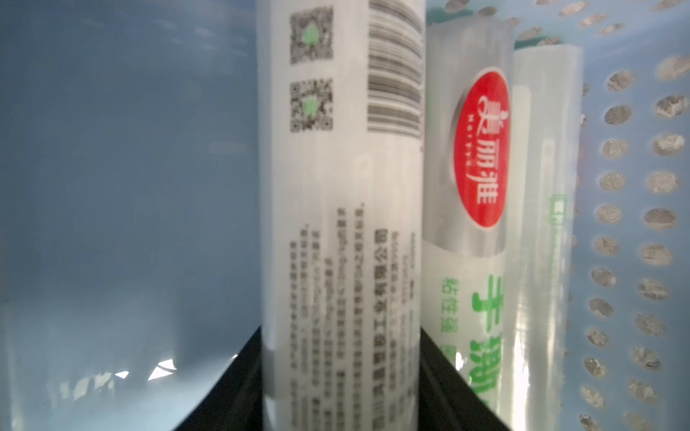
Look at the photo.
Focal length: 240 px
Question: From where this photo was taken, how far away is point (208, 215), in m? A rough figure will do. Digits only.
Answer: 0.09

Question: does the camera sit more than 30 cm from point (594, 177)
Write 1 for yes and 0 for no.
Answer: 0

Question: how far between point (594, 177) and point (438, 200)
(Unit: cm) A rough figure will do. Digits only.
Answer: 10

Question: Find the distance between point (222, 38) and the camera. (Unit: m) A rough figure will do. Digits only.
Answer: 0.09

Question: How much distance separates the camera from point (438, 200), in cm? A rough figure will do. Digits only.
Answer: 8

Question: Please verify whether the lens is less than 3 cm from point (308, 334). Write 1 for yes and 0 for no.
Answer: 0

